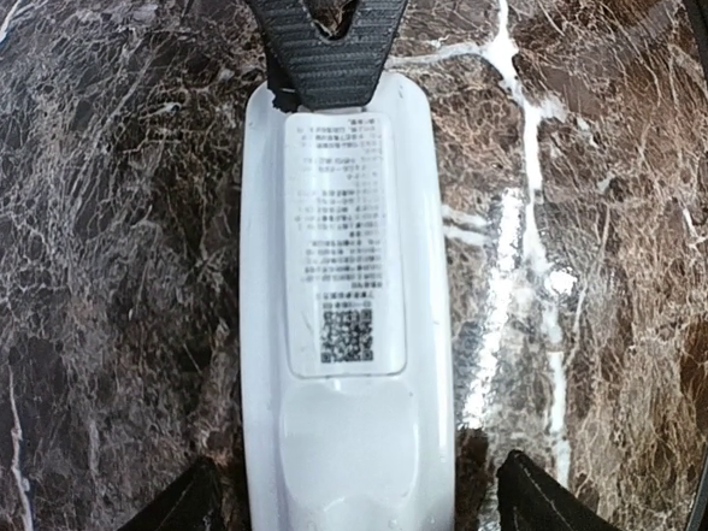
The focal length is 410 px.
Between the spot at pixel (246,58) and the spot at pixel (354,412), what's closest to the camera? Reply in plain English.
Going with the spot at pixel (354,412).
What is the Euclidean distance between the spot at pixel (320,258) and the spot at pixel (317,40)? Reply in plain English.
~1.8 in
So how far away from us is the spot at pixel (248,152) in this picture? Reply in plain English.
4.1 in or so.
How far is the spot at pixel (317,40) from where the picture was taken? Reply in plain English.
It's about 2.9 in away.
